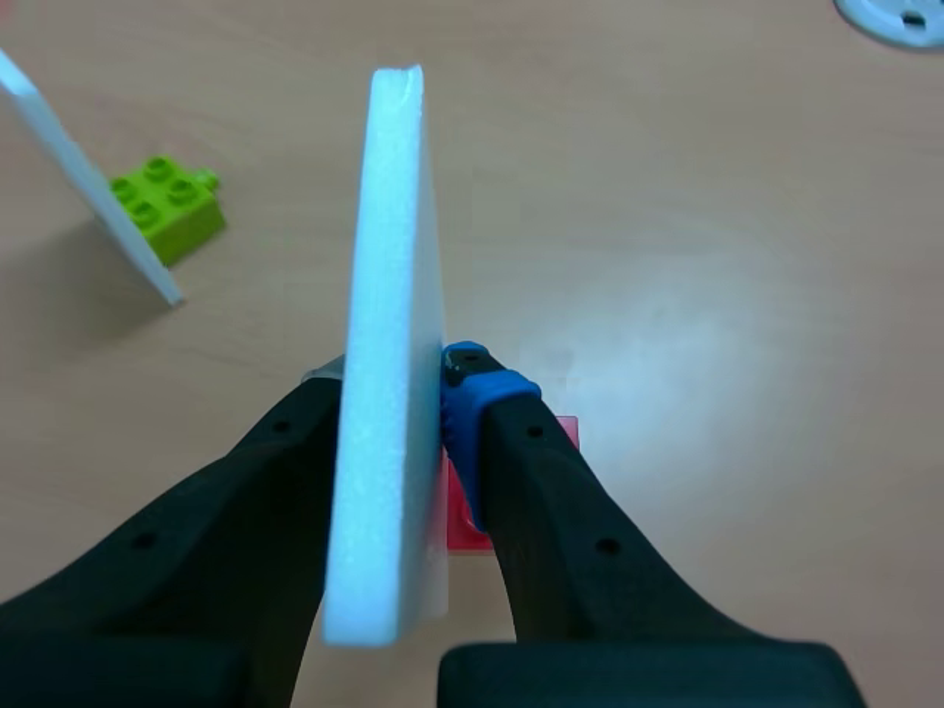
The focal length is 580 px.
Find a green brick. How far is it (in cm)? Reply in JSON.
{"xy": [167, 211], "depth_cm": 22.0}
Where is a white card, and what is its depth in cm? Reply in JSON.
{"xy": [387, 370], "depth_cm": 7.4}
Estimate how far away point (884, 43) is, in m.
0.31
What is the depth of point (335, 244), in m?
0.24
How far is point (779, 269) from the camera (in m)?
0.24
